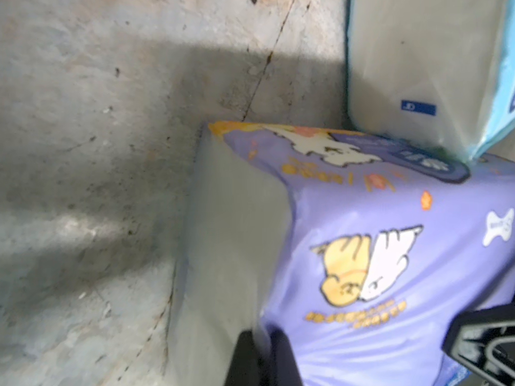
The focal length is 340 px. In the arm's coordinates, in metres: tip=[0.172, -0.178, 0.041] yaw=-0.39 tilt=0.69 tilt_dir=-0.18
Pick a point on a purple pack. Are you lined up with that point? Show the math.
Purple pack: pixel (347, 236)
Where the gripper would land if it went straight down: (193, 272)
Error right in the image ≈ 0.017 m
Error up in the image ≈ 0.032 m
Image right, in the arm's axes = (cos(yaw), sin(yaw)) = (cos(-0.39), sin(-0.39)) = (0.925, -0.380)
Image up, in the arm's axes = (-sin(yaw), cos(yaw)) = (0.380, 0.925)
Move = error right × image right + error up × image up = 0.017 × (0.925, -0.380) + 0.032 × (0.380, 0.925) = (0.028, 0.023) m
Goal = tip + move = (0.172, -0.178) + (0.028, 0.023) = (0.200, -0.155) m
Distance to move = √(0.028² + 0.023²) = 0.036 m
Lined up (within 0.02 m)? 0.036 ≥ 0.02, so no
